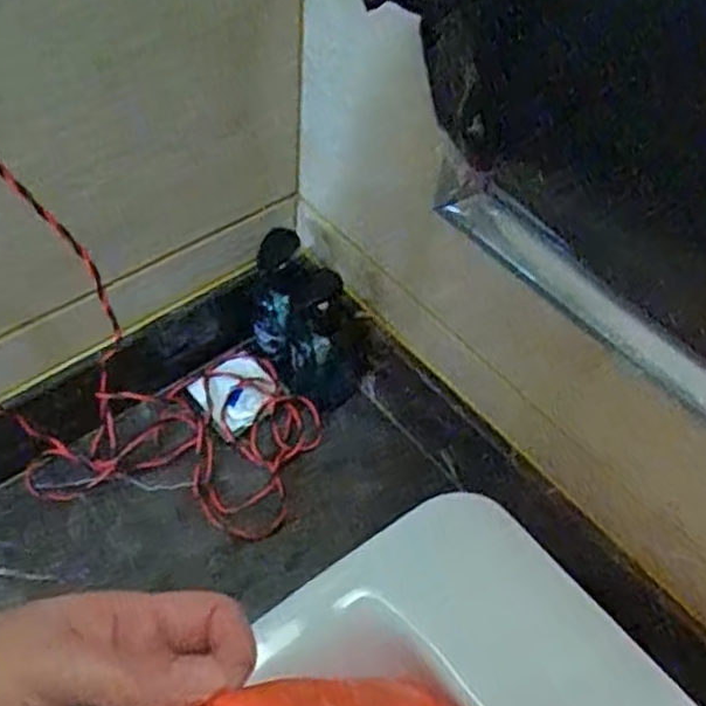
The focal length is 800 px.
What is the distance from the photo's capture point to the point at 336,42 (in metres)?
0.69

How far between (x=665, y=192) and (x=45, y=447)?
1.967 ft

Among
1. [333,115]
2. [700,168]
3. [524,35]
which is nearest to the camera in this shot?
[524,35]

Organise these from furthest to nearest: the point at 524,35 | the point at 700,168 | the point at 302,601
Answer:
the point at 302,601 > the point at 700,168 > the point at 524,35

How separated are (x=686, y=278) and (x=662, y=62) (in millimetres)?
164

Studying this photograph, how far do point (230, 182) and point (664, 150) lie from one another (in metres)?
0.40

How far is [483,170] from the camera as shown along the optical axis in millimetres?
560

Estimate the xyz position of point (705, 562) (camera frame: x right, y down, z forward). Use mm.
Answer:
(290, 172, 657)

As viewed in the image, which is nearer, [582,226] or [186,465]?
[582,226]

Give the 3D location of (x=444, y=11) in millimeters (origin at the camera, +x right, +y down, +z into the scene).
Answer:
(57, -212, 497)

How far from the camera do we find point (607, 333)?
64.3 cm

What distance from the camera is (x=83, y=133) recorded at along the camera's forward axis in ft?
2.01

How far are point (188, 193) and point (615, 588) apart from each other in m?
0.53

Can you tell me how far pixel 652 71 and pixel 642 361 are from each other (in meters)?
0.23

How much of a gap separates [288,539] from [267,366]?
194 mm

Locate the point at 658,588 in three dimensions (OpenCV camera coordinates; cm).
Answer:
(26.4, 20.3, 69.0)

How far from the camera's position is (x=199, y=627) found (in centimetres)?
28.7

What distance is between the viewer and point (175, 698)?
26.3 centimetres

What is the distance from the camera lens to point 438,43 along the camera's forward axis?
20.17 inches

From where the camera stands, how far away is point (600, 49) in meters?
0.51

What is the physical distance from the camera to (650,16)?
495 millimetres

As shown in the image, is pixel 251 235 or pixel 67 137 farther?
pixel 251 235
